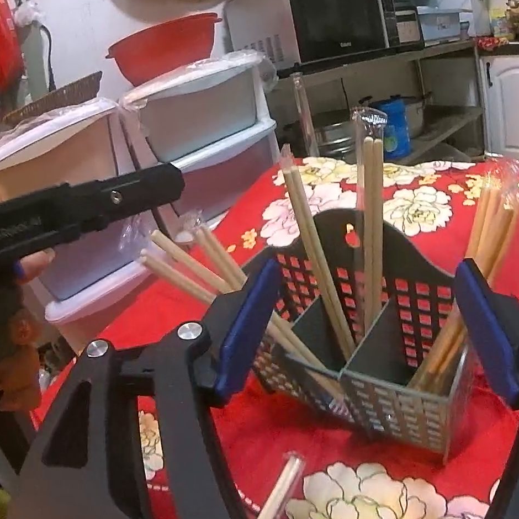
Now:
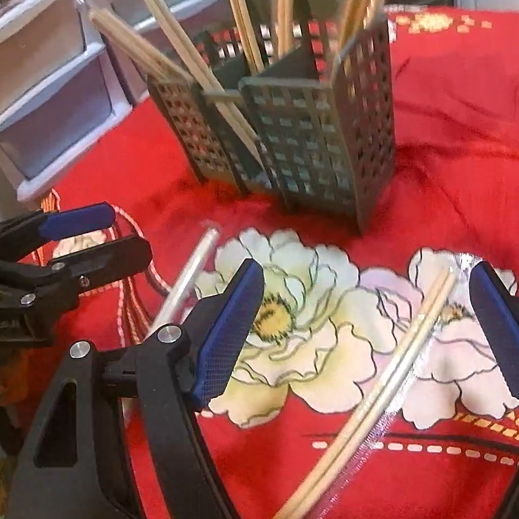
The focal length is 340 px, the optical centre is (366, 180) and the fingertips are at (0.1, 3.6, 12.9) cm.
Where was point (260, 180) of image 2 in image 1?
[341, 413]
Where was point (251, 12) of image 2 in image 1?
[326, 253]
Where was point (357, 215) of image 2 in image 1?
[443, 455]
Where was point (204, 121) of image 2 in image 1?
[284, 369]
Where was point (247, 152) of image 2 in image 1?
[331, 398]
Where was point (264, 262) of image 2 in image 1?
[354, 493]
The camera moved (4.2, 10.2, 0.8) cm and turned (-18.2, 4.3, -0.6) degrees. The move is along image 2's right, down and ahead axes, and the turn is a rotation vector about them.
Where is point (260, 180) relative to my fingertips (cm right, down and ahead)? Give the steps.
In image 1: (341, 413)
Lens distortion: too large to triangulate
Depth ≈ 24.7 cm
Right of the camera ≈ -7.9 cm
Down from the camera ≈ 0.0 cm
From the fingertips = (right, down, depth) - fingertips = (-7.9, 0.0, 24.7) - (0.1, 3.6, 12.9) = (-8.0, -3.6, 11.8) cm
If I closed now, would that point be between the fingertips? no
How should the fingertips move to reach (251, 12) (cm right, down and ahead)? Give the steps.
In image 1: (326, 253)
Lens distortion: too large to triangulate
Depth ≈ 22.4 cm
Right of the camera ≈ -8.7 cm
Down from the camera ≈ -12.6 cm
From the fingertips = (right, down, depth) - fingertips = (-8.7, -12.6, 22.4) - (0.1, 3.6, 12.9) = (-8.8, -16.2, 9.5) cm
If I closed now, would that point be between the fingertips? no
